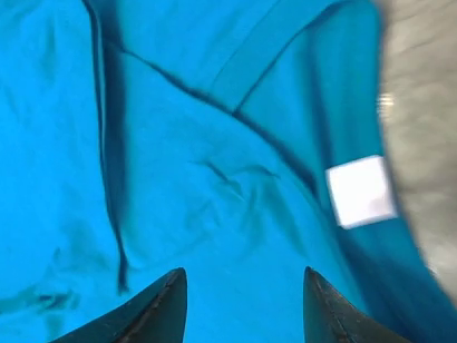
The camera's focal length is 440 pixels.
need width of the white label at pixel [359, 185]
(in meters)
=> 0.025 meters.
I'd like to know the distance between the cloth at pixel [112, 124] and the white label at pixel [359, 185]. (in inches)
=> 5.7 inches.
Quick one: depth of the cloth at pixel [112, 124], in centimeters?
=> 24.5 centimeters.
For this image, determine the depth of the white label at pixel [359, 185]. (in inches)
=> 7.3 inches.
